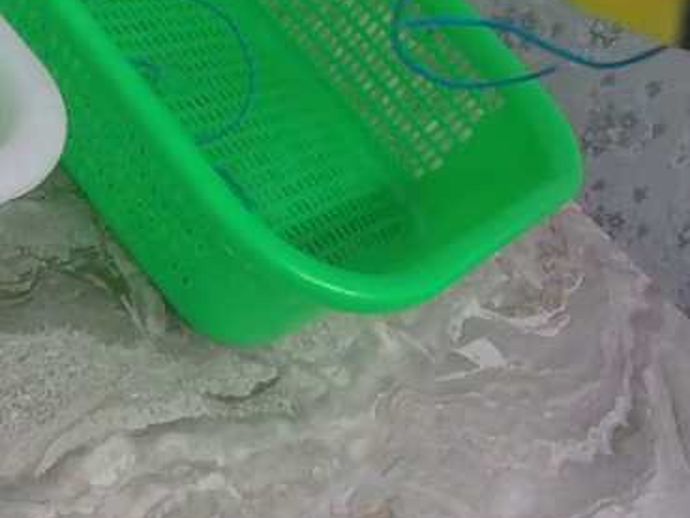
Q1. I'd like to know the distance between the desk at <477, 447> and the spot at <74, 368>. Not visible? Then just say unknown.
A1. 0.208 m

